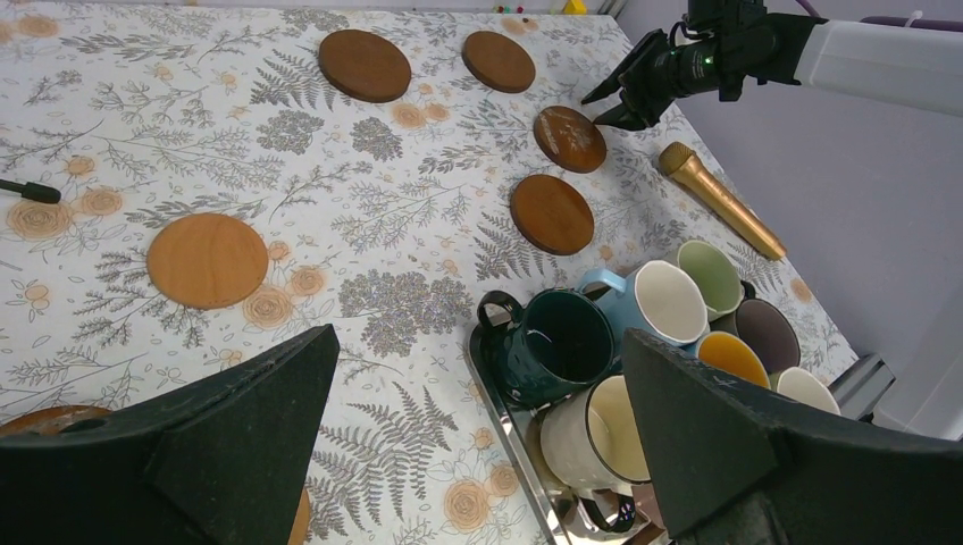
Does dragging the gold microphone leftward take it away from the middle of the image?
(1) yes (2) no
(2)

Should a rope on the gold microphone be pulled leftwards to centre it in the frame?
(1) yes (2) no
(1)

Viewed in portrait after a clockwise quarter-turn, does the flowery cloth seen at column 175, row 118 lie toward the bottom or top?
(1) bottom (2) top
(2)

